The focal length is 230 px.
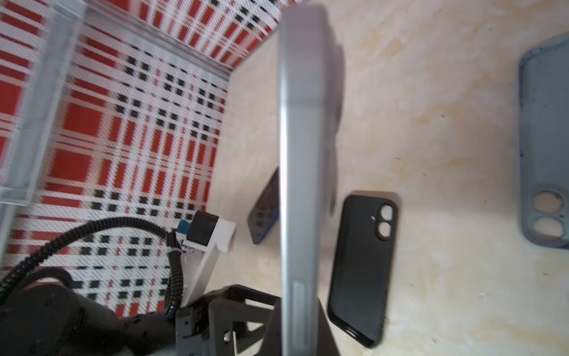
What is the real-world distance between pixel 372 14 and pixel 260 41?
0.452 meters

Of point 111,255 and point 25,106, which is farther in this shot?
point 111,255

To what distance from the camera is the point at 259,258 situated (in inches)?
17.47

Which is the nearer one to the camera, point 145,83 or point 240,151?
point 240,151

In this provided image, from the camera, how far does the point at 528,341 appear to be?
0.156 meters

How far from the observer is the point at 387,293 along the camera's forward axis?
0.785ft

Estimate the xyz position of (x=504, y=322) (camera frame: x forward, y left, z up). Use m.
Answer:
(0.167, -0.167, -0.103)

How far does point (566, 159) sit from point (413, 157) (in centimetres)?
10.9

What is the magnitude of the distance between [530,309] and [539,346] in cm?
2.2

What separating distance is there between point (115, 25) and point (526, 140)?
911 mm

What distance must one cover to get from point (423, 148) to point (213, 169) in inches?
24.88

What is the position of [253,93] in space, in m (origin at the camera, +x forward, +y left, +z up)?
(0.623, 0.081, 0.209)

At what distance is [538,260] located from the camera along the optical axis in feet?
0.523

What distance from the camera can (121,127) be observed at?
0.675 metres

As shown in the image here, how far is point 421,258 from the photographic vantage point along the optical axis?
22.2cm

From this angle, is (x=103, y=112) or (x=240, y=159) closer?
(x=240, y=159)

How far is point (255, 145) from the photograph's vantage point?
55.0cm

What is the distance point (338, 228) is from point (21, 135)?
0.706 m

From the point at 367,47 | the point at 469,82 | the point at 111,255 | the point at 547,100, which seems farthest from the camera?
the point at 111,255

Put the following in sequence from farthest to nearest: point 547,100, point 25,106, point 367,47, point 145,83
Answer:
point 145,83 → point 25,106 → point 367,47 → point 547,100

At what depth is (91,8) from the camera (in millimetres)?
629

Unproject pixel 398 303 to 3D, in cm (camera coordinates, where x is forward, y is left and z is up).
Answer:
(22.9, -11.7, -12.0)

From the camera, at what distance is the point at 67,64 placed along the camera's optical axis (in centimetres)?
57.4
